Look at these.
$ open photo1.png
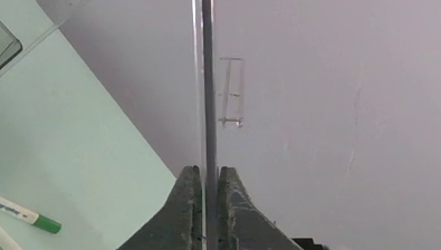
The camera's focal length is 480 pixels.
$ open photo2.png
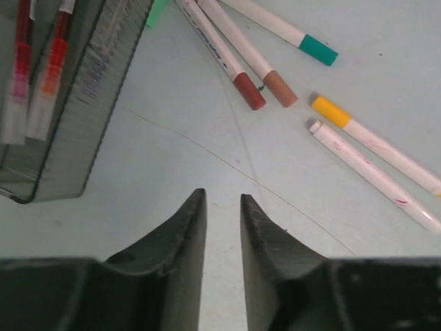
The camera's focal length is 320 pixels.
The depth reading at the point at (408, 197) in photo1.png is 747 mm.
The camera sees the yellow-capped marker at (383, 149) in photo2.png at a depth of 235 mm.
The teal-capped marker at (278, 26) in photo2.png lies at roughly 250 mm from the camera.
